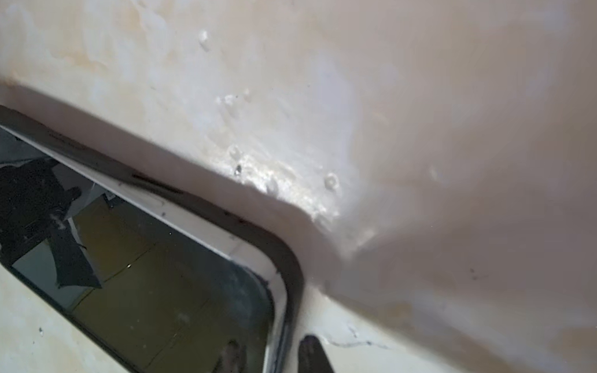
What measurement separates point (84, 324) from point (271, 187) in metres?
0.106

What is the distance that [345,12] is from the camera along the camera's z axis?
0.087m

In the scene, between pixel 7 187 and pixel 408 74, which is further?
pixel 7 187

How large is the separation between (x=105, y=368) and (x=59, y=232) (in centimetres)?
6.8

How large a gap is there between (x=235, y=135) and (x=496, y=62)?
0.066 m

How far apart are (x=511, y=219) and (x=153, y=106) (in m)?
0.102

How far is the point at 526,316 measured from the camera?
93 mm

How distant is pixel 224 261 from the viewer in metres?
0.108

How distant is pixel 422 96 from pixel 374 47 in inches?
0.58

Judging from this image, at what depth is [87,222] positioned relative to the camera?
0.439 ft

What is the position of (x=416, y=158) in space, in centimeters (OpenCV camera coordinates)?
(2.7, -0.7, 9.1)

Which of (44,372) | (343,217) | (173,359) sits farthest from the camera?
(44,372)

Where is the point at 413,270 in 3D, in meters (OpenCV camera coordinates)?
(0.028, 0.018, 0.101)

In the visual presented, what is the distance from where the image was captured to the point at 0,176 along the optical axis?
0.151 metres

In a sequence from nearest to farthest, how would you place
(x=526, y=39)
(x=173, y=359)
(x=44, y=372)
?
(x=526, y=39) < (x=173, y=359) < (x=44, y=372)

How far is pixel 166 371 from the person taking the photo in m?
0.141

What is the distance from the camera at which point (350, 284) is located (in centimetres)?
11.0

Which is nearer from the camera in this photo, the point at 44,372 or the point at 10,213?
the point at 10,213

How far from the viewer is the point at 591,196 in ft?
0.263

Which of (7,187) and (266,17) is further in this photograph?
(7,187)

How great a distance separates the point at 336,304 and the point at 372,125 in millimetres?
49

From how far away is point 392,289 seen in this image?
0.105m

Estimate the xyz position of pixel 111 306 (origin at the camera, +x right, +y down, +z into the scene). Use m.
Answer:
(-0.070, 0.041, 0.145)
